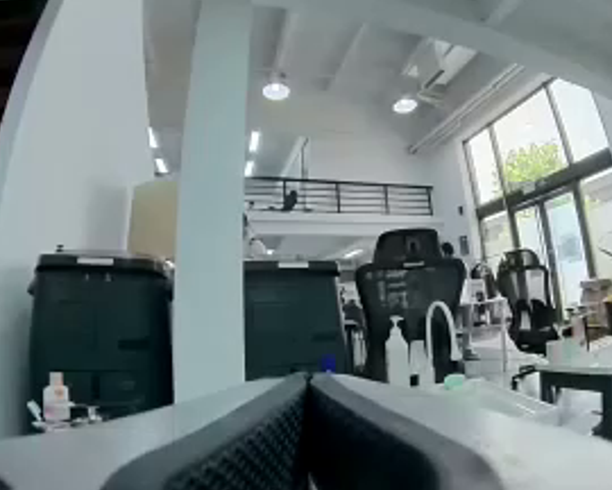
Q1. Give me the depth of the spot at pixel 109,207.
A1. 2.49m

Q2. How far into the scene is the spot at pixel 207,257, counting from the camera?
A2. 1.06m

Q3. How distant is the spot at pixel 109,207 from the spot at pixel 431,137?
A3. 7.11m

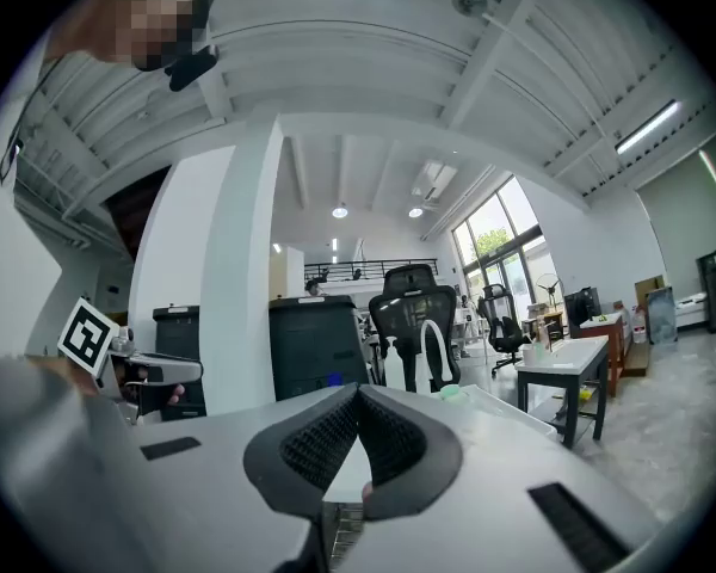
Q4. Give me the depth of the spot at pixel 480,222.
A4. 5.45m

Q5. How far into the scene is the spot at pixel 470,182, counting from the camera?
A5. 4.65m

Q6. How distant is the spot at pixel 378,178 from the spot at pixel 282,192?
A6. 3.52m

